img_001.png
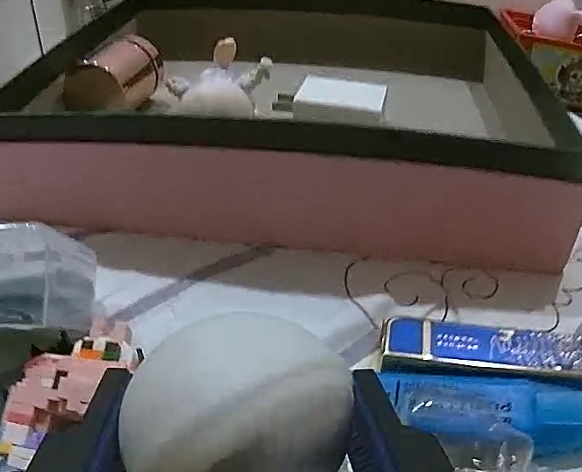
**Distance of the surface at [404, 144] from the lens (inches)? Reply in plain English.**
The depth is 7.7 in.

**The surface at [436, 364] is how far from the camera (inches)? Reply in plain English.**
The depth is 6.6 in.

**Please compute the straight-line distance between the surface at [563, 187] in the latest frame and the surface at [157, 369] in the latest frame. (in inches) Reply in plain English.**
About 6.8 in.

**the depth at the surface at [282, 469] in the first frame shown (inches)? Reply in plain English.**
3.3 in, roughly.

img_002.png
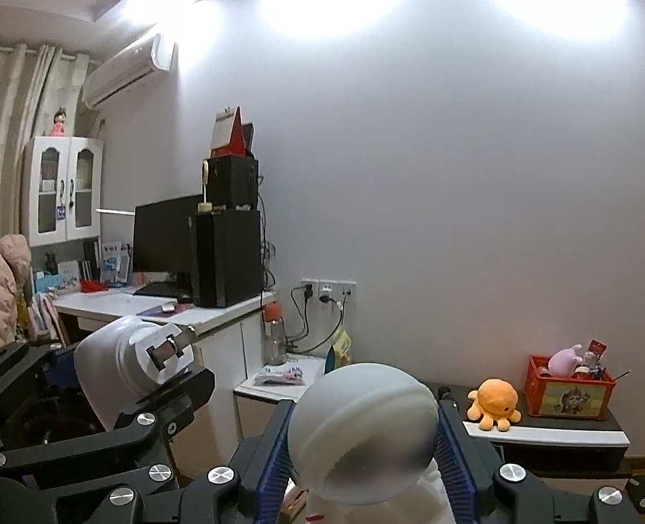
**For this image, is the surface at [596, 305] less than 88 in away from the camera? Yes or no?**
Yes.

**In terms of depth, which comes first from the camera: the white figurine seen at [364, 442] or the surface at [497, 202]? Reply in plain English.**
The white figurine seen at [364, 442] is closer to the camera.

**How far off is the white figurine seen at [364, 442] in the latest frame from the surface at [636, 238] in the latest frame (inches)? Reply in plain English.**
I'd say 59.2 in.

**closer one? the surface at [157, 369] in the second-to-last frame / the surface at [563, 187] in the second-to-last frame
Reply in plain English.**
The surface at [157, 369] in the second-to-last frame is nearer the lens.

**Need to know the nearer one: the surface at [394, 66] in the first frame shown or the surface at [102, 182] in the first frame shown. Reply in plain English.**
The surface at [102, 182] in the first frame shown, by the look of it.

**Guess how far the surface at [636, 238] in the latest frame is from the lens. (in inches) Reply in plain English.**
37.4 in, roughly.

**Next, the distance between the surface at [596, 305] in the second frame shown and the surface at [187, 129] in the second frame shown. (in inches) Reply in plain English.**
My estimate is 82.9 in.

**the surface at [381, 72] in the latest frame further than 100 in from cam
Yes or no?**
No.

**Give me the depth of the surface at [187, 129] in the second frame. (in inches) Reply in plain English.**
66.9 in or so.

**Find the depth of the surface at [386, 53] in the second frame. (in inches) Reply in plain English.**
Its depth is about 50.2 in.

